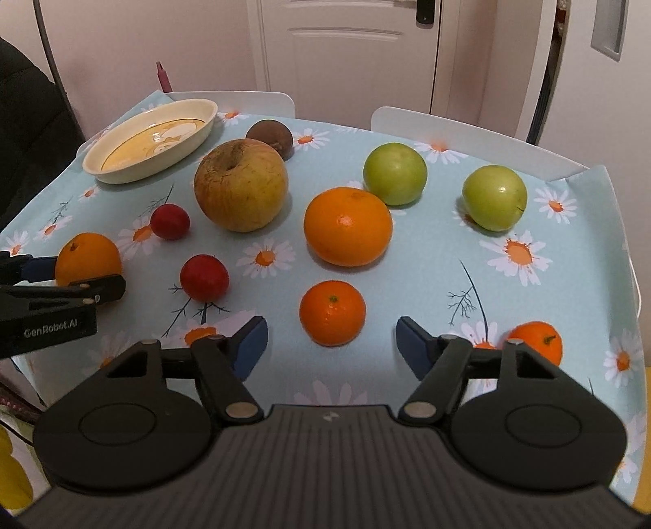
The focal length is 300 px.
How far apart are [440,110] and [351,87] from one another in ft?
1.252

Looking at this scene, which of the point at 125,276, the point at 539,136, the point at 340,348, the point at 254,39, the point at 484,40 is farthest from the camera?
the point at 254,39

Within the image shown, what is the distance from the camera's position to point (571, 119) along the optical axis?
0.265 metres

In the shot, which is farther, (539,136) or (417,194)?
(539,136)

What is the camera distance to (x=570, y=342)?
156 mm

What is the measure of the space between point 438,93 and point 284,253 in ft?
3.592

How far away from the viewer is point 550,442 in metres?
0.038

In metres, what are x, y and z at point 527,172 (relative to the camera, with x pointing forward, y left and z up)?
(0.281, -0.223, 0.090)

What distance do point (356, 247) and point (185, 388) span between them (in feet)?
0.425

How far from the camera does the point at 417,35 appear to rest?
2.843ft

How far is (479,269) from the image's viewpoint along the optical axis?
0.204m

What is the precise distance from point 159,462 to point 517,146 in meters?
0.363

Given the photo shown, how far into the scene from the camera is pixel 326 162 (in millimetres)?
298

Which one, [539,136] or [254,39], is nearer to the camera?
[539,136]

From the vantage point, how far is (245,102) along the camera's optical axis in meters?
0.379

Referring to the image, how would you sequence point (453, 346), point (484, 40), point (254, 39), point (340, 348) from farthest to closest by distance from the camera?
point (254, 39), point (484, 40), point (340, 348), point (453, 346)

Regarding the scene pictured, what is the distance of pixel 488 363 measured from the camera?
0.081 meters

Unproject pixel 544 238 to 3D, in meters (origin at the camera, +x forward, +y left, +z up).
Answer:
(0.223, -0.193, 0.012)

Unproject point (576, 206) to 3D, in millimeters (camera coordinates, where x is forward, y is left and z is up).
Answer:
(236, -257, 48)

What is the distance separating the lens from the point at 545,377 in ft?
0.210

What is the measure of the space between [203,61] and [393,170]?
3.713ft

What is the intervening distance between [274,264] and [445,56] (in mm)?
1087

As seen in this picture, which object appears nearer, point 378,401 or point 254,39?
point 378,401
